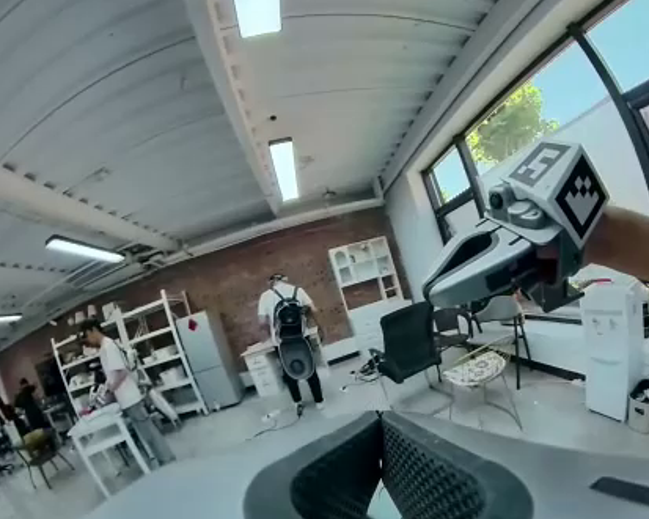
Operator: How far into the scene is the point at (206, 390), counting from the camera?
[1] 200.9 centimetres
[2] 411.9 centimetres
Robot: 2
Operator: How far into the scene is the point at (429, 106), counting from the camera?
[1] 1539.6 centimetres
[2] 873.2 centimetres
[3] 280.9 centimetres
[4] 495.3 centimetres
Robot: 3
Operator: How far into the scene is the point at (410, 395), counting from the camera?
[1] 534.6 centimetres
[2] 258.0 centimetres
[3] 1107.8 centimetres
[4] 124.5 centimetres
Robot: 2
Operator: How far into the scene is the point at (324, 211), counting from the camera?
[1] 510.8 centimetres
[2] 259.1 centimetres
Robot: 1
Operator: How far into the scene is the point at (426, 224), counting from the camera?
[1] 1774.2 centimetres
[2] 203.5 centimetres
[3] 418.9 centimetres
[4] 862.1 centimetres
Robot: 3
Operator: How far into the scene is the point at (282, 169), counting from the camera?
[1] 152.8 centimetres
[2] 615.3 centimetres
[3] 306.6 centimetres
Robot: 3
